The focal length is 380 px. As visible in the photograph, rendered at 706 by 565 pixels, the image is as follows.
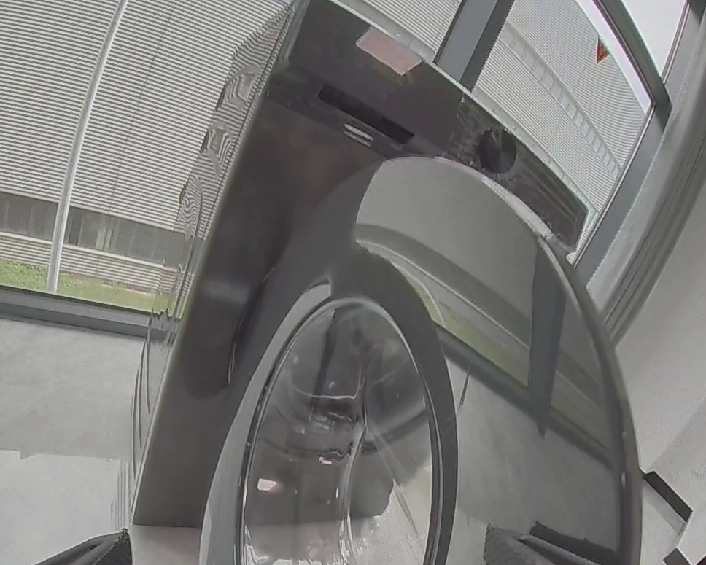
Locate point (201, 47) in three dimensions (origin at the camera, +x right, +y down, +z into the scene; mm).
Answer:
(-380, -647, 895)

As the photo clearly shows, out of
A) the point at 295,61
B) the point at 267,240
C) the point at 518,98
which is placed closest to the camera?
the point at 295,61

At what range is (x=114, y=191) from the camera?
3.079ft

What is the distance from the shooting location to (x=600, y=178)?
179.9 cm

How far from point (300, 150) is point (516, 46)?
1.32 meters

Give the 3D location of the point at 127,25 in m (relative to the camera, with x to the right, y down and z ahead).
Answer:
(-0.543, -0.691, 0.784)

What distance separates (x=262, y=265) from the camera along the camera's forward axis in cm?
42.3

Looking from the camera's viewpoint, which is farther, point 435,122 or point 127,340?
point 127,340

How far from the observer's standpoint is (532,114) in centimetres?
141.4

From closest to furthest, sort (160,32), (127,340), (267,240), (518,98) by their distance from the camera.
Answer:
(267,240)
(160,32)
(127,340)
(518,98)

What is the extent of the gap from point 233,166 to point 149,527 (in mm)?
637

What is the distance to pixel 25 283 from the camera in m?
0.90

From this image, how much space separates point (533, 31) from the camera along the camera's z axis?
4.174 ft

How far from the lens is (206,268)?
1.300ft

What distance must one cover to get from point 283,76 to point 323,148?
0.08m

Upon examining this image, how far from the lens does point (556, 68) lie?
4.582 feet

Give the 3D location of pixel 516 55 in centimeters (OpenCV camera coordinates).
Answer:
(61.2, -84.6, 127.4)

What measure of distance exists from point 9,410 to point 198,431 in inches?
21.03

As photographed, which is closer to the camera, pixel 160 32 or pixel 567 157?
pixel 160 32

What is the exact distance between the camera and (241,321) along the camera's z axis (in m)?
0.43

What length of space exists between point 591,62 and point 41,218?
87.10 inches

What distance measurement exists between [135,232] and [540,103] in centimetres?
155.2

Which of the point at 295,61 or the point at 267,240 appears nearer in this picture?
the point at 295,61
